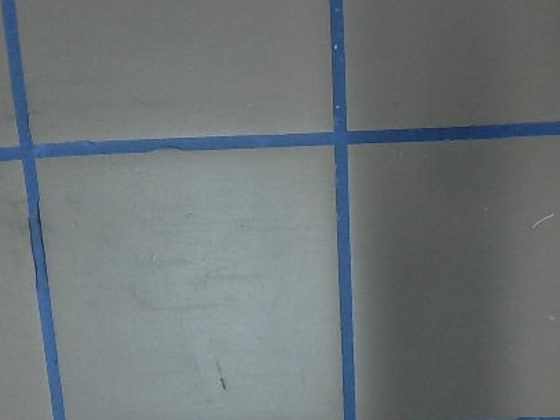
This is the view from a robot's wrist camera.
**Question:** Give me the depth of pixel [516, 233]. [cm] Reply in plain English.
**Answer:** Along the camera's viewing axis, pixel [516, 233] is 48.1 cm out.

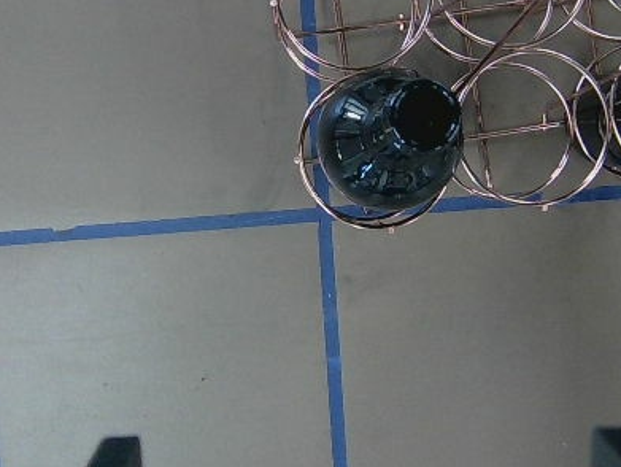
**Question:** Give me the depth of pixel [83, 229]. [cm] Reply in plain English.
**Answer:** Along the camera's viewing axis, pixel [83, 229] is 51.8 cm out.

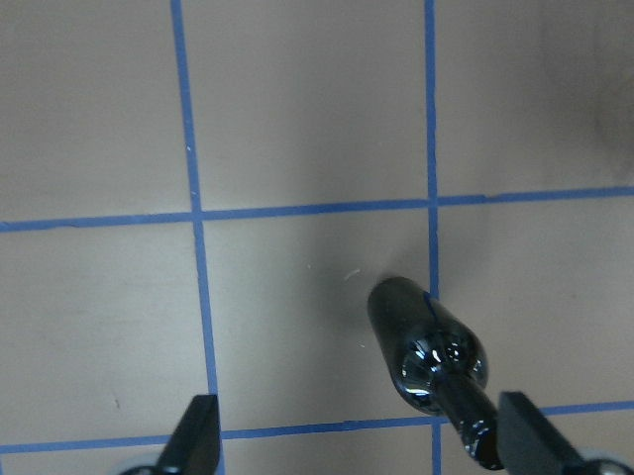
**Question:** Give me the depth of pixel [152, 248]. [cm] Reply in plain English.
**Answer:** Along the camera's viewing axis, pixel [152, 248] is 46.7 cm out.

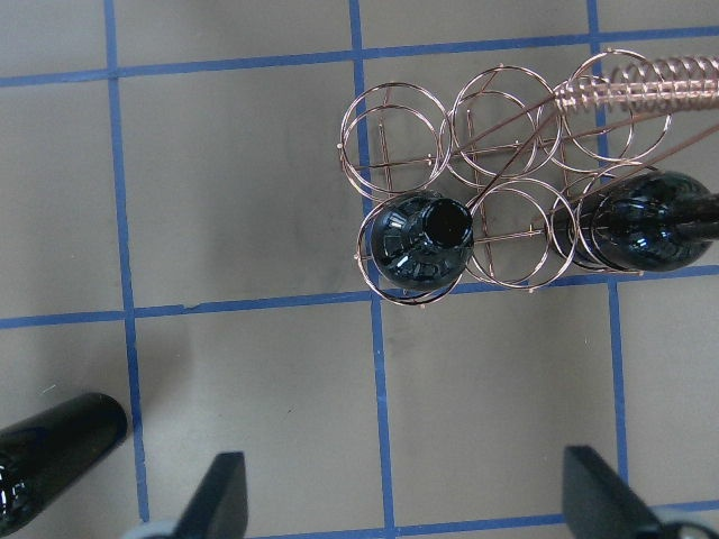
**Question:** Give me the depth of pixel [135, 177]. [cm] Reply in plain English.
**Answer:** Along the camera's viewing axis, pixel [135, 177] is 51.4 cm out.

